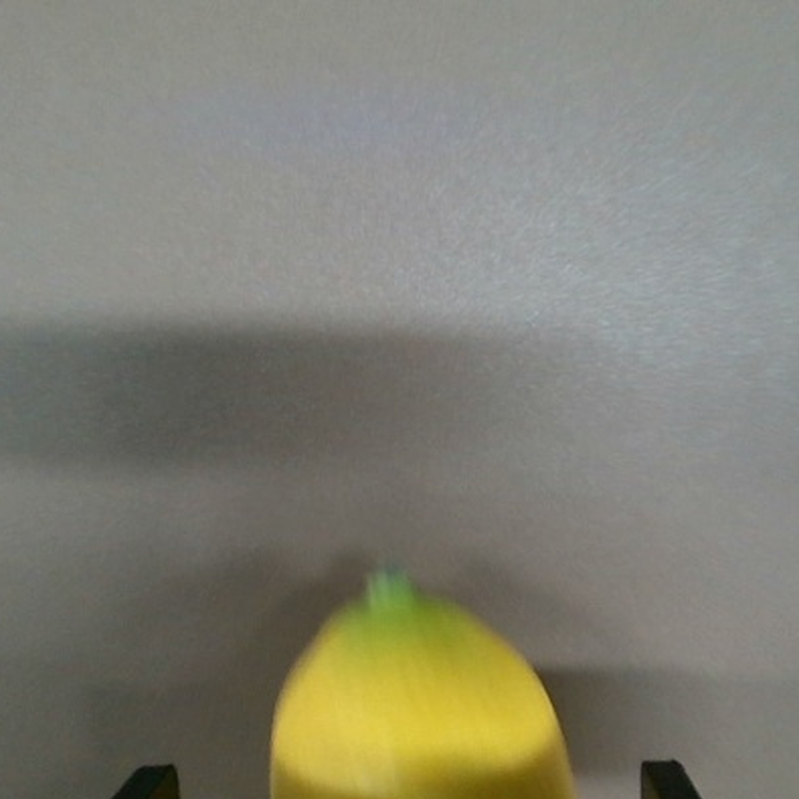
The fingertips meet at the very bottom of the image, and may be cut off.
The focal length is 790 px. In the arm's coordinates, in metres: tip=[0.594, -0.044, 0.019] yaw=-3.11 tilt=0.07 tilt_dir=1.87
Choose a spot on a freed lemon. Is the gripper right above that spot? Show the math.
Freed lemon: at (425, 789)
Where the gripper would land: (412, 773)
Error right in the picture ≈ 0.003 m
Error up in the picture ≈ 0.015 m (as if seen from straight overhead; perspective puts the point's pixel below the landing spot)
Picture right, in the arm's axes = (cos(yaw), sin(yaw)) = (cos(-3.11), sin(-3.11)) = (-1.000, -0.032)
Picture up, in the arm's axes = (-sin(yaw), cos(yaw)) = (0.032, -1.000)
Move = error right * picture right + error up * picture up = 0.003 * (-1.000, -0.032) + 0.015 * (0.032, -1.000) = (-0.003, -0.015) m
Goal = tip + move = (0.594, -0.044) + (-0.003, -0.015) = (0.591, -0.059) m
Length of the move = sqrt((-0.003)^2 + (-0.015)^2) = 0.015 m
Lined up (within 0.02 m)? 0.015 < 0.02, so yes
